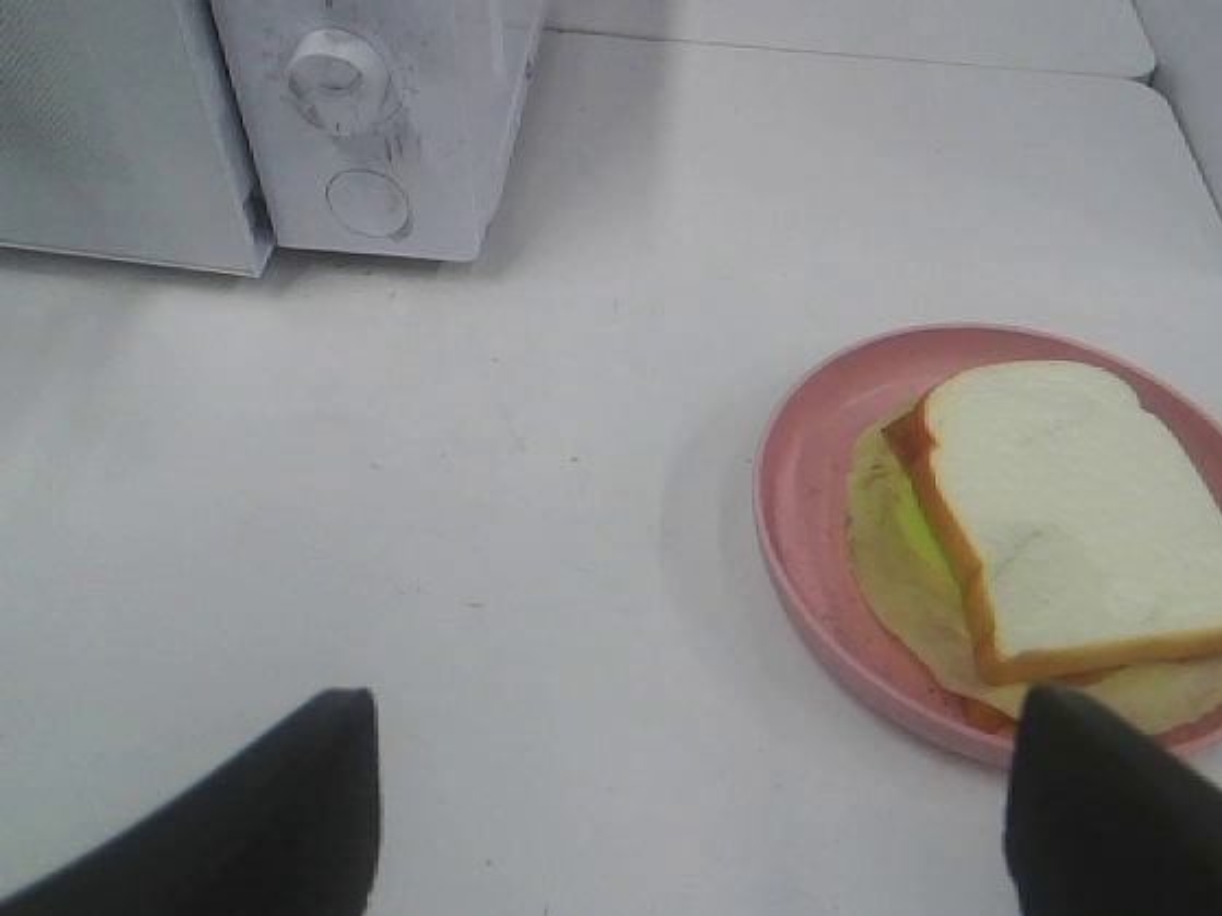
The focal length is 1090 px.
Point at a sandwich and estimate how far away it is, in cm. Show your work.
Pixel: (1037, 534)
Edges: (933, 389), (1165, 731)
Span in pixels = sqrt((1165 - 933)^2 + (731 - 389)^2) = 413 px
Physical span: about 14.9 cm
Distance = focal length * physical span / span in pixels = 1090 * 14.9 / 413 = 39.3 cm
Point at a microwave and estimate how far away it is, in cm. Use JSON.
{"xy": [182, 132], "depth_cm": 46.4}
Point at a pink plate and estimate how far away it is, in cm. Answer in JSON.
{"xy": [882, 372], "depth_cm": 47.9}
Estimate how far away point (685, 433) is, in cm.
47.5
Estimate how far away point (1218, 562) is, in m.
0.387
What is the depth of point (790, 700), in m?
0.396
